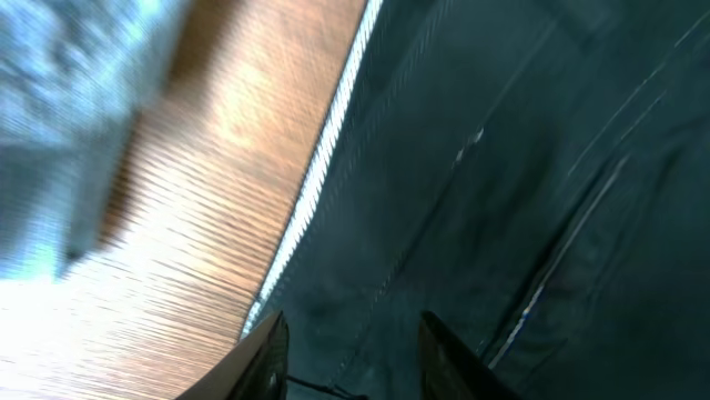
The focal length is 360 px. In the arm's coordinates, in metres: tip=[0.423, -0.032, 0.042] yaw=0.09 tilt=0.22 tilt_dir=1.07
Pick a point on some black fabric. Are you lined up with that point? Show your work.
Black fabric: at (511, 217)
Where the gripper would land: (338, 256)
Gap right in the picture ≈ 0.070 m
Gap up in the picture ≈ 0.013 m
Picture right, in the arm's axes = (cos(yaw), sin(yaw)) = (cos(0.09), sin(0.09)) = (0.996, 0.090)
Picture up, in the arm's axes = (-sin(yaw), cos(yaw)) = (-0.090, 0.996)
Move = gap right × picture right + gap up × picture up = 0.070 × (0.996, 0.090) + 0.013 × (-0.090, 0.996) = (0.069, 0.019) m
Target = tip + move = (0.423, -0.032) + (0.069, 0.019) = (0.492, -0.013) m
Distance to move = √(0.069² + 0.019²) = 0.072 m
Lined up (within 0.02 m)? 0.072 ≥ 0.02, so no
